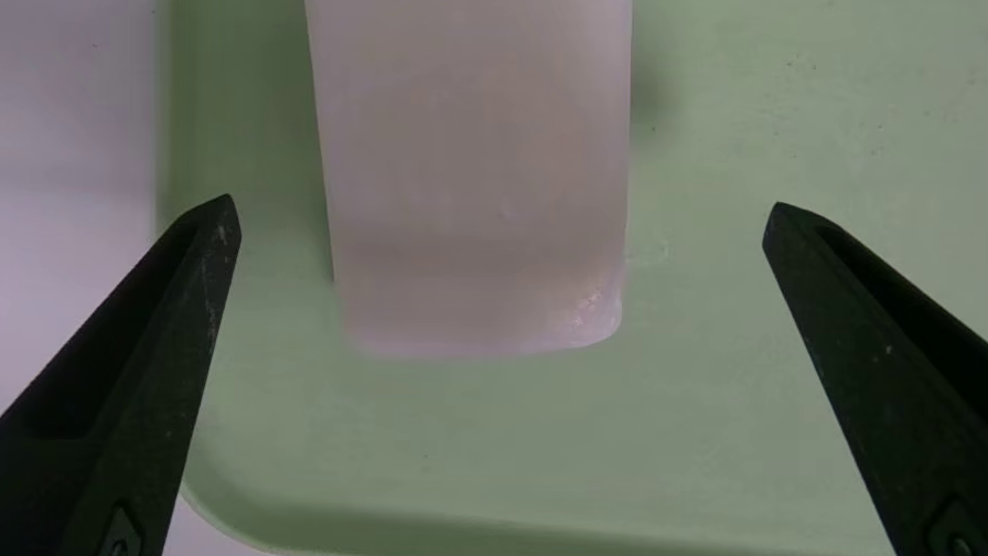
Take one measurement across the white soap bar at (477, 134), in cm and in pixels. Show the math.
Actual size ≈ 5.8 cm
Endpoints: (321, 145), (628, 125)
Size in pixels = sqrt((628 - 321)^2 + (145 - 125)^2) = 308 px
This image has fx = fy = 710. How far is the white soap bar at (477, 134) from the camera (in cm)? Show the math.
Distance = focal length * actual size / size in pixels = 710 * 5.8 / 308 = 13.4 cm
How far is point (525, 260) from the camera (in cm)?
14.1
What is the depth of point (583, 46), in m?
0.129
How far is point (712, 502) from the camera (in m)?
0.191
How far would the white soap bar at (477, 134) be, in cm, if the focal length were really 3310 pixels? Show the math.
Distance = focal length * actual size / size in pixels = 3310 * 5.8 / 308 = 62.3 cm
